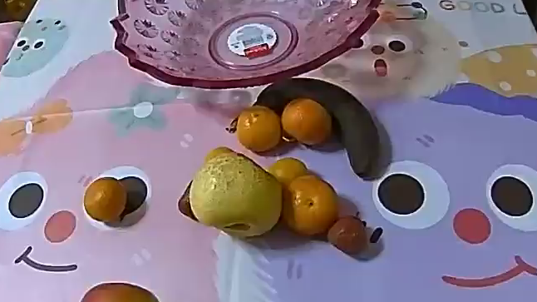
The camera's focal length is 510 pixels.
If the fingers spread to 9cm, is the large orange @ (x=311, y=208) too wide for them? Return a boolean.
False
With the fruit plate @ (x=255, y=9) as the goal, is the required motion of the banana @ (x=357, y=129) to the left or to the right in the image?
Left
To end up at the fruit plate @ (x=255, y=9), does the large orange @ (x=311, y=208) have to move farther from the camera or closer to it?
Farther
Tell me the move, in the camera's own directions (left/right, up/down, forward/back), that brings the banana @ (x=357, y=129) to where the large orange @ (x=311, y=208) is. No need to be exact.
Left: 5cm; down: 7cm; back: 4cm
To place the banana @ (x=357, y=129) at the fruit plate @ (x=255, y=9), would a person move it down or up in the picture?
Up
